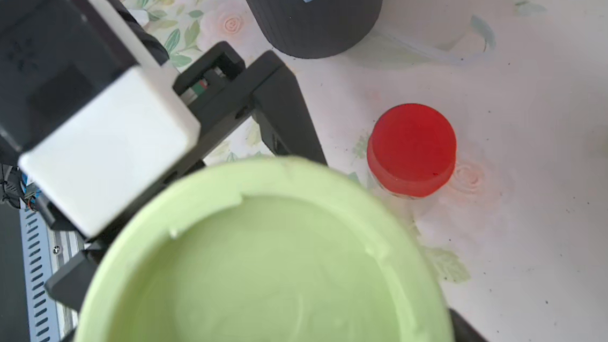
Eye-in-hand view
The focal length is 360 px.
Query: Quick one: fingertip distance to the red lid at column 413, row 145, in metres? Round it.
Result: 0.23 metres
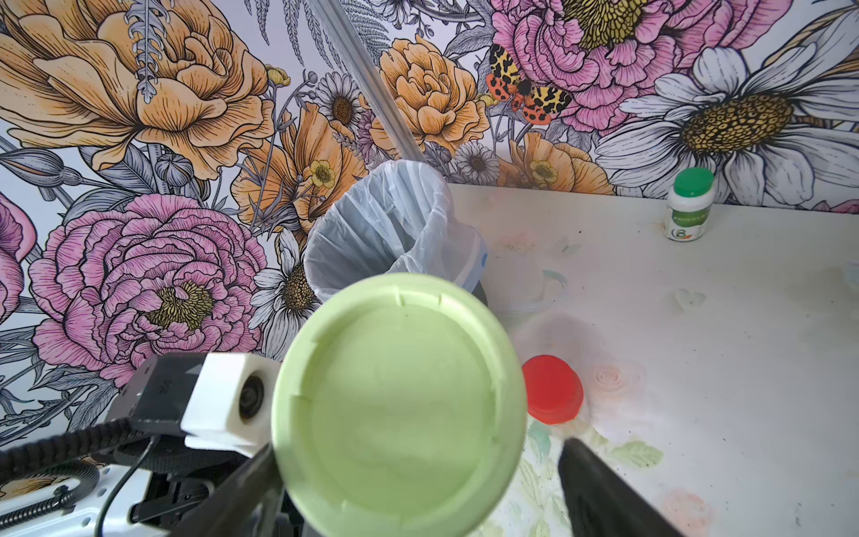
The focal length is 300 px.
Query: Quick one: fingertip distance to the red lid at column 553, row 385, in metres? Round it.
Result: 0.29 metres
